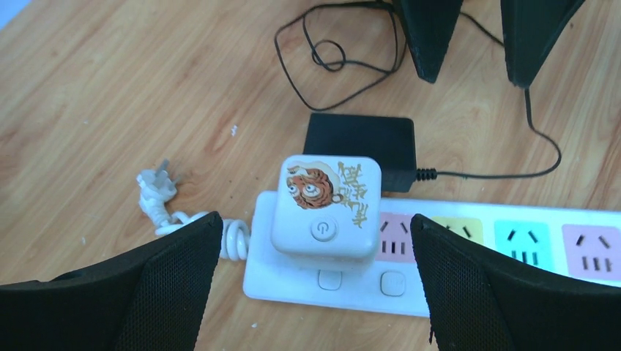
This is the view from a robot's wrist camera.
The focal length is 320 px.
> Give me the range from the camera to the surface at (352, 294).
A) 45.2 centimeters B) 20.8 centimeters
B
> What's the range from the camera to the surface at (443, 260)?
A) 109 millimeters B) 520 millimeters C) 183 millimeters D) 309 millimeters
A
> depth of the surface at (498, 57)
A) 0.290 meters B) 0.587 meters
A
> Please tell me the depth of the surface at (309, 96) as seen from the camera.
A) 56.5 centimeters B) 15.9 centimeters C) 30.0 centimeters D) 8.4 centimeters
C
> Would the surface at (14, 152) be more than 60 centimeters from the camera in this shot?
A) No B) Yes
A
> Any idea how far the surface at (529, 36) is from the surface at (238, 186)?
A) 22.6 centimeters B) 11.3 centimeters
A
